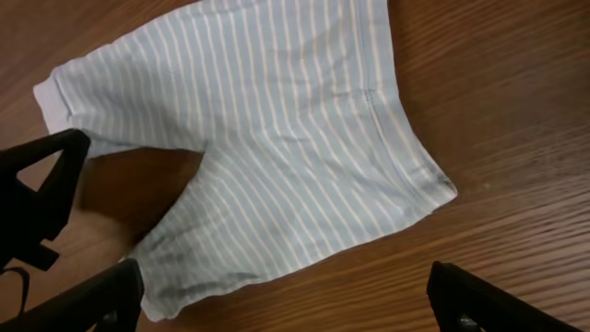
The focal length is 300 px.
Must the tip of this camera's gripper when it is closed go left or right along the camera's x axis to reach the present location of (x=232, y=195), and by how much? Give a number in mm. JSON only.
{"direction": "left", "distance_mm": 49}

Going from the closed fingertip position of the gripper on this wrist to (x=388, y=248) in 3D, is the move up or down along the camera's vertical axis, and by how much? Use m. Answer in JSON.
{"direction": "down", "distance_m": 0.029}

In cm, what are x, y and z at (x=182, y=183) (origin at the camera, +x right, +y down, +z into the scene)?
(-9.4, 1.6, 25.7)

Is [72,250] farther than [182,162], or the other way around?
[72,250]

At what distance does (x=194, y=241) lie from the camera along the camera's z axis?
264 mm

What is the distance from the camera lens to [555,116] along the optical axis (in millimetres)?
188

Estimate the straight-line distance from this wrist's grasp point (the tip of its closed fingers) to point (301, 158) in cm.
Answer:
14.1

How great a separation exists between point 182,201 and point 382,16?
0.699ft

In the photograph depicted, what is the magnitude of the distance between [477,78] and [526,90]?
0.03m

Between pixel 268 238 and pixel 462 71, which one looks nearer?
pixel 462 71

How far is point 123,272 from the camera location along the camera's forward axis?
84mm

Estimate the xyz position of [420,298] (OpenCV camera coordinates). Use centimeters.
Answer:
(9.9, 10.3, 22.9)

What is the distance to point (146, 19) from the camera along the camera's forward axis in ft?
0.78

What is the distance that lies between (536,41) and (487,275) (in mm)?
159

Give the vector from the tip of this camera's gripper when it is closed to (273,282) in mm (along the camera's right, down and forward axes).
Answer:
(-16, 65, 160)

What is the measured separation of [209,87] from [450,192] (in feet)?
0.64

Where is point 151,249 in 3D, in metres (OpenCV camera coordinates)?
(-0.130, 0.078, 0.276)

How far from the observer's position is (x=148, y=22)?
0.24 metres

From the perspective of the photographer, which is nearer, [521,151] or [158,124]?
[521,151]

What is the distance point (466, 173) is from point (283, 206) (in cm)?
13.5

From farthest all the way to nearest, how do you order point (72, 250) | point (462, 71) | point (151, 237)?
1. point (72, 250)
2. point (151, 237)
3. point (462, 71)

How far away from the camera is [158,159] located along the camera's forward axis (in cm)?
25.8

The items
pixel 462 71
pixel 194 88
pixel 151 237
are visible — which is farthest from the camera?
pixel 151 237

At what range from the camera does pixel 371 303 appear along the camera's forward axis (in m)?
0.24

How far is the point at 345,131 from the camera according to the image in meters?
0.22

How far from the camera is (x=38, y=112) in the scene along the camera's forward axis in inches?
10.93

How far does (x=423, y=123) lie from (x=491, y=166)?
0.05 m
